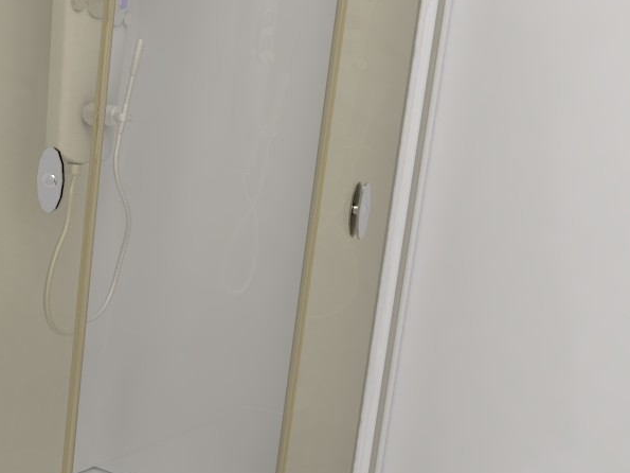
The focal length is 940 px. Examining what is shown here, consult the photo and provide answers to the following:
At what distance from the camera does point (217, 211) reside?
7.93 feet

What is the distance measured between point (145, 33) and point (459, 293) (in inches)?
42.1

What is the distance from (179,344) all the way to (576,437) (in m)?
1.05

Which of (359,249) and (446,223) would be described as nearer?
(359,249)

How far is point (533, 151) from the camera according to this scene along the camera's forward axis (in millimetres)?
2056

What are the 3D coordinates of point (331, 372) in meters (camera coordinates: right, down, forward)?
(0.03, 0.27, 1.84)

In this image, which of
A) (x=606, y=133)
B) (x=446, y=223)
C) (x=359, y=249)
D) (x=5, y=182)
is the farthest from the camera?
(x=446, y=223)

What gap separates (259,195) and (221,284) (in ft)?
0.84

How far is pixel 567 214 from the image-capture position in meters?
2.03

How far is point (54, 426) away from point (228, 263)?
33.4 inches

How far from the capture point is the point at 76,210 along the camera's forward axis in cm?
159

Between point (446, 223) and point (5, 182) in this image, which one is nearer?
point (5, 182)

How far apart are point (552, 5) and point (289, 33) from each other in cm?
63

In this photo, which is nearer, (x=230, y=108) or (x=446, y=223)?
(x=446, y=223)

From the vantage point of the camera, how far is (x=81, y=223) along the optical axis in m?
1.59

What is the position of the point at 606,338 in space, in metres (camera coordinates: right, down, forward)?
(0.63, 0.22, 2.00)

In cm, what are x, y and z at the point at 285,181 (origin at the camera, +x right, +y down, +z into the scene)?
(-7, -13, 232)

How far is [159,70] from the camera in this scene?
8.12 feet

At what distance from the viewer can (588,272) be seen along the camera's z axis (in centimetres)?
201

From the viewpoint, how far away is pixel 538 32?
2.04 m

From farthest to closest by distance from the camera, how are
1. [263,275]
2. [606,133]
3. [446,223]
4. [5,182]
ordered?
[263,275]
[446,223]
[606,133]
[5,182]

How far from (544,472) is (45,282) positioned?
117 cm

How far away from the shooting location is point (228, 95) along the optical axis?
94.0 inches
